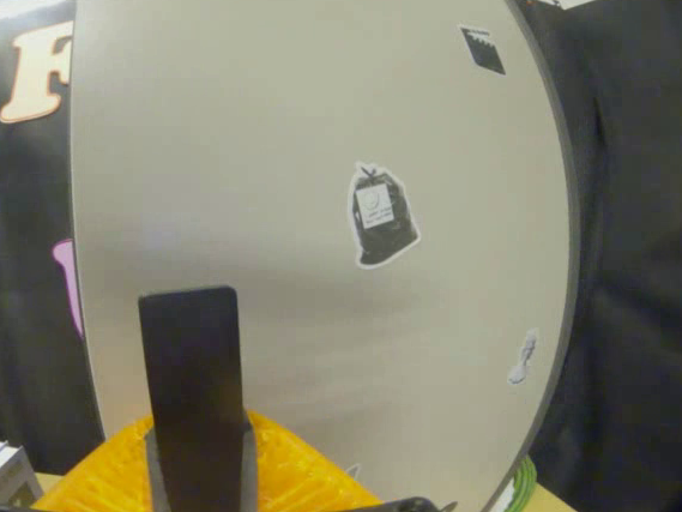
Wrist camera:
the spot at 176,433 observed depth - 105 mm
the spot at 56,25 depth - 595 mm
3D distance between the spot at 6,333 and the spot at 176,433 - 837 mm
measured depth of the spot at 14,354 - 614 mm
